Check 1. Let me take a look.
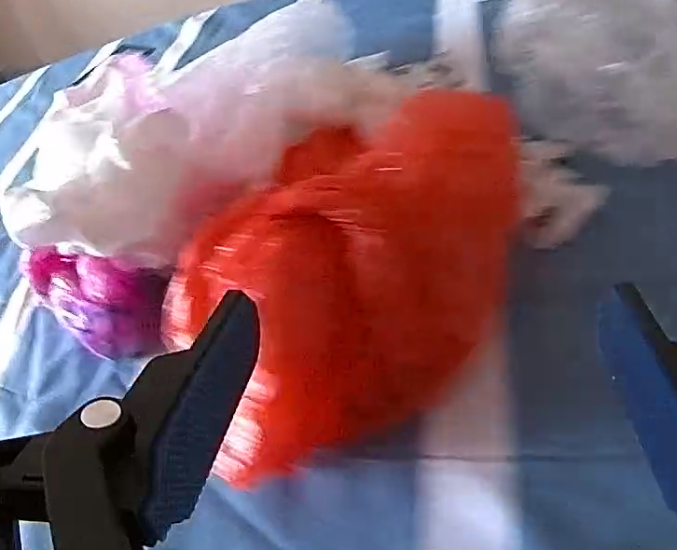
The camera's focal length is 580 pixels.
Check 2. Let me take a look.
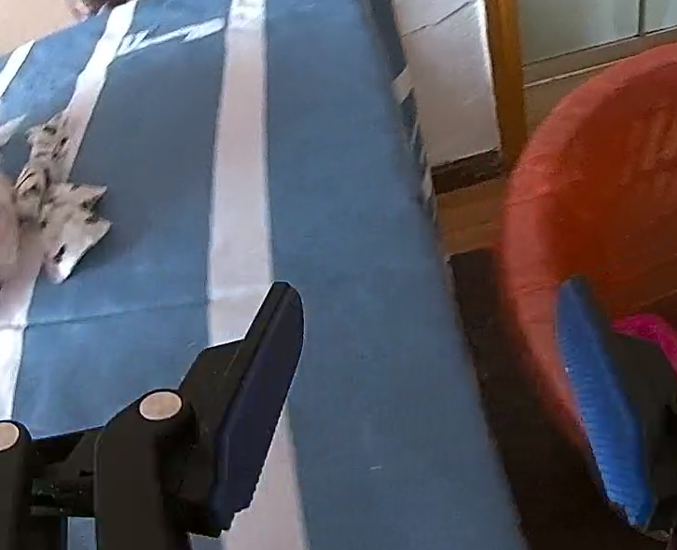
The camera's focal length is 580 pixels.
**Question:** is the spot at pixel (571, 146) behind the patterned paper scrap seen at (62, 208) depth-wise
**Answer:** no

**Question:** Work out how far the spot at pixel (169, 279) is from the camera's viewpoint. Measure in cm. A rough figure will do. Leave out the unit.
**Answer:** 25

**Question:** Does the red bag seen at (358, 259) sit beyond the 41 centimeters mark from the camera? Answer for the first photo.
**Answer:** no

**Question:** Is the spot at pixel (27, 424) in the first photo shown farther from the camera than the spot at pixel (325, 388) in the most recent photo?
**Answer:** yes

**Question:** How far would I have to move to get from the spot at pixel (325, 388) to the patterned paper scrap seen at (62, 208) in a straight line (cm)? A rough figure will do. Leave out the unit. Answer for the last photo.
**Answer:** 19

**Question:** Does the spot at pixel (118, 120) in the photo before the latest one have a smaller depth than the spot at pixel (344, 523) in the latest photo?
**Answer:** no

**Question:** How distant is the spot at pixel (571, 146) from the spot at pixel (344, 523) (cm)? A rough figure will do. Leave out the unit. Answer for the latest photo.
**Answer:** 19

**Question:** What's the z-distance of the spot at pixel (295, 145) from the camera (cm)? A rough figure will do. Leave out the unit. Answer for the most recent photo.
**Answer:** 29

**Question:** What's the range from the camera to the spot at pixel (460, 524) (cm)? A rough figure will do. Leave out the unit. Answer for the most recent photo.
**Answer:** 16

